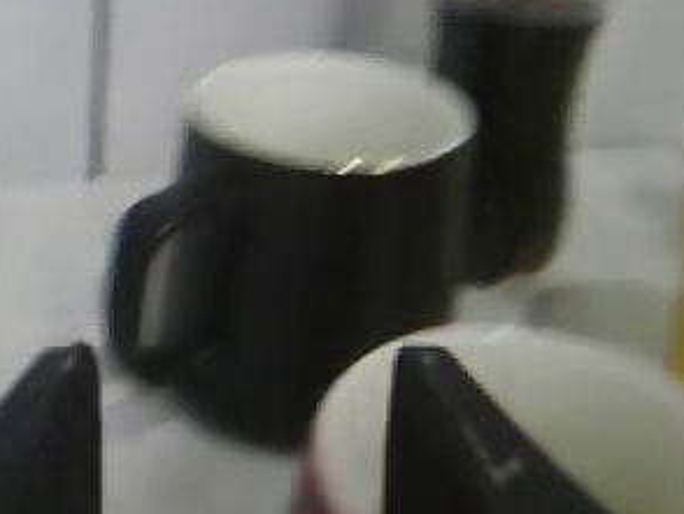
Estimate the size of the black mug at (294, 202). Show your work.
Physical span ≈ 12.1 cm
Opposite edges: (255, 442), (320, 52)
Apparent span = sqrt((320 - 255)^2 + (442 - 52)^2) = 395 px
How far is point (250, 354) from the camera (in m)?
0.307
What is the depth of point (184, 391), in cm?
32.4
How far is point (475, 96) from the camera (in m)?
0.388
